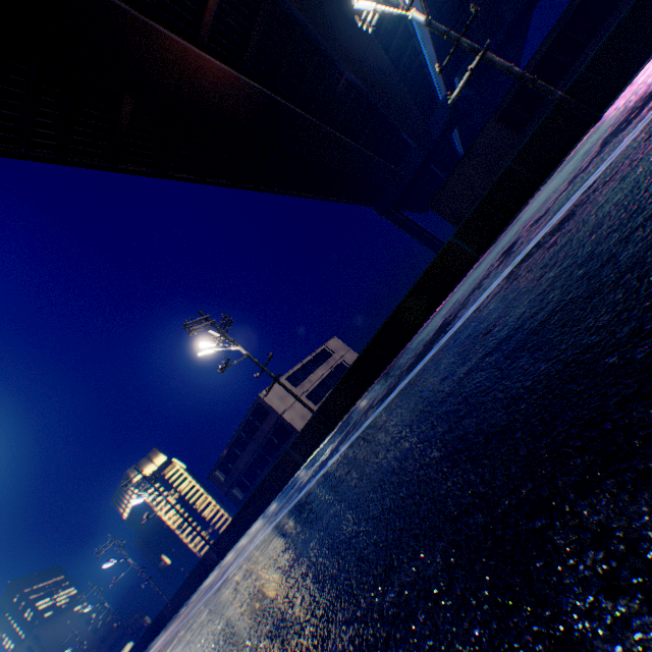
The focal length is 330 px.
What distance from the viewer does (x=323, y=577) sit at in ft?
8.21

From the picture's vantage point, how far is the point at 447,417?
2613mm

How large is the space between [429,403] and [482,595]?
243 centimetres

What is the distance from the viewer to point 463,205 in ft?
68.6

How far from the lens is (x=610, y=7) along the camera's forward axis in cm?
1647

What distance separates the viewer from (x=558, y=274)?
271 cm

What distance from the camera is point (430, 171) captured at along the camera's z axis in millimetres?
60562

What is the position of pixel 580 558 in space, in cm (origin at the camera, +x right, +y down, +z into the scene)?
(68, 62, 87)

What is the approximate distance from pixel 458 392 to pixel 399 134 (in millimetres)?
40657

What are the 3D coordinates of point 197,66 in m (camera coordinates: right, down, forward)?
(-4.82, -9.70, 12.20)

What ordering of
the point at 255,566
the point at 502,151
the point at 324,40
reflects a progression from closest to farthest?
the point at 255,566, the point at 324,40, the point at 502,151

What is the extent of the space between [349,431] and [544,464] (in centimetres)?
793

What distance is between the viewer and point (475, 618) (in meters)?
1.02

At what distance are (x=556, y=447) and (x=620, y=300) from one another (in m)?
0.89

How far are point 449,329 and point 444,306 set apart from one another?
521 cm

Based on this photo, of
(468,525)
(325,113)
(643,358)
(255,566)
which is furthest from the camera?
(325,113)

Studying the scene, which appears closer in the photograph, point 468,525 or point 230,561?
point 468,525

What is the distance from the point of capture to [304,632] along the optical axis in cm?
209

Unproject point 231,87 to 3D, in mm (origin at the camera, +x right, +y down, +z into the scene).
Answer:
(-4024, -10202, 13922)

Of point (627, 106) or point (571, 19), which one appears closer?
point (627, 106)

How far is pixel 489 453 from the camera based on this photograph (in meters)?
1.65

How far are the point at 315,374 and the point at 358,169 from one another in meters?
22.9
